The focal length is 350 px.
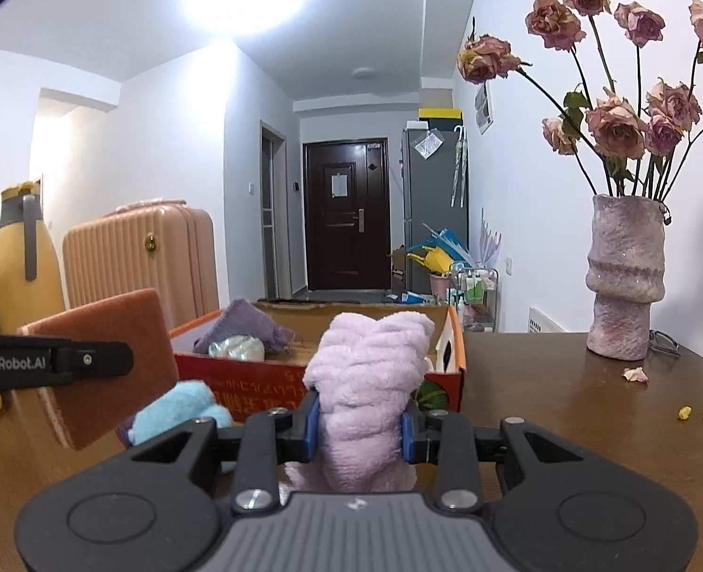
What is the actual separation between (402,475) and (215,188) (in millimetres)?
2965

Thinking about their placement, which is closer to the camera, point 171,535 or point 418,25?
point 171,535

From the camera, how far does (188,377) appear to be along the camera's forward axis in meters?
0.32

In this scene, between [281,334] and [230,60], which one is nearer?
[281,334]

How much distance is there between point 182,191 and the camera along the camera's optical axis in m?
2.73

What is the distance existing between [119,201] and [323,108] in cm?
289.5

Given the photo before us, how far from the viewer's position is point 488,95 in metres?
1.86

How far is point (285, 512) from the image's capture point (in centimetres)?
4.9

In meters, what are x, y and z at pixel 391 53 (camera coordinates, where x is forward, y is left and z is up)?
(3.017, -0.398, 2.416)

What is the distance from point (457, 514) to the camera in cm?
5.0

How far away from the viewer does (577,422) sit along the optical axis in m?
0.28

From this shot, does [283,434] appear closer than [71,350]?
Yes

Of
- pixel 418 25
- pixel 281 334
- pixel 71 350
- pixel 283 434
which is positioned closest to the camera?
pixel 283 434

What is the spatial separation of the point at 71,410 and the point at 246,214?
327.4cm

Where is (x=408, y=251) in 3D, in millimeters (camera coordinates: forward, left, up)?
(2932, -479, 297)

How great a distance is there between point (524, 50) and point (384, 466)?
1707 mm

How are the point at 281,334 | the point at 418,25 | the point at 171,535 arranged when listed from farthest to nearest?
the point at 418,25 > the point at 281,334 > the point at 171,535

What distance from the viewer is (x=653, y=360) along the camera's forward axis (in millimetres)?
384

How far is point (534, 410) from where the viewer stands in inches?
12.27

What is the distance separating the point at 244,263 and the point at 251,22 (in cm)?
224.2

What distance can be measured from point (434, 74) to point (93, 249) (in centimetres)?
373.5

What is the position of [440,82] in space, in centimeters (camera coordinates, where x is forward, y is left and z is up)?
(328.2, -94.9, 225.6)

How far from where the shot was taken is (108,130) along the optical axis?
2.73 metres
